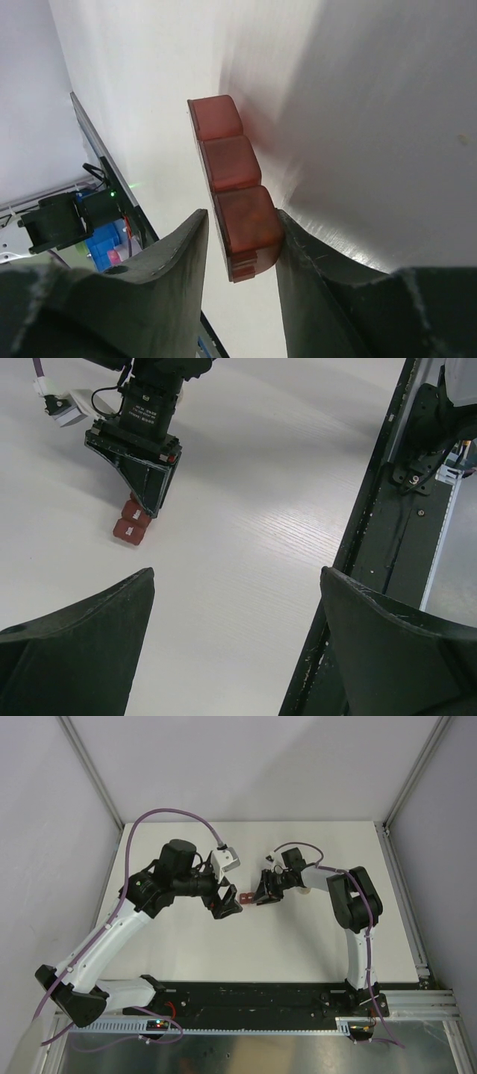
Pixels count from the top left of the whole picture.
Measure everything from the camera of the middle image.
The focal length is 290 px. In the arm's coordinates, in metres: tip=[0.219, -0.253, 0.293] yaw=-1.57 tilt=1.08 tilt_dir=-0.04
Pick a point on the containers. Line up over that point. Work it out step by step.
Containers: at (132, 523)
Where the gripper would land: (226, 589)
Error right in the image: about -0.134 m
Error up in the image: about 0.094 m
Image right, in the arm's axes = (cos(yaw), sin(yaw)) = (cos(-1.57), sin(-1.57)) = (0.001, -1.000)
Image up, in the arm's axes = (-sin(yaw), cos(yaw)) = (1.000, 0.001)
Move = error right * image right + error up * image up = -0.134 * (0.001, -1.000) + 0.094 * (1.000, 0.001) = (0.094, 0.134) m
Goal = tip + move = (0.219, -0.253) + (0.094, 0.134) = (0.313, -0.119) m
Length of the move = sqrt(0.094^2 + 0.134^2) = 0.164 m
Lined up before the move (within 0.02 m)? 0.164 >= 0.02, so no
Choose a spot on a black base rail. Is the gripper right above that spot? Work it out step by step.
Black base rail: at (387, 530)
Where the gripper would land: (226, 589)
Error right in the image: about 0.257 m
Error up in the image: about 0.094 m
Image right, in the arm's axes = (cos(yaw), sin(yaw)) = (cos(-1.57), sin(-1.57)) = (0.001, -1.000)
Image up, in the arm's axes = (-sin(yaw), cos(yaw)) = (1.000, 0.001)
Move = error right * image right + error up * image up = 0.257 * (0.001, -1.000) + 0.094 * (1.000, 0.001) = (0.094, -0.257) m
Goal = tip + move = (0.219, -0.253) + (0.094, -0.257) = (0.313, -0.510) m
Length of the move = sqrt(0.094^2 + (-0.257)^2) = 0.274 m
Lined up (within 0.02 m)? 0.274 >= 0.02, so no
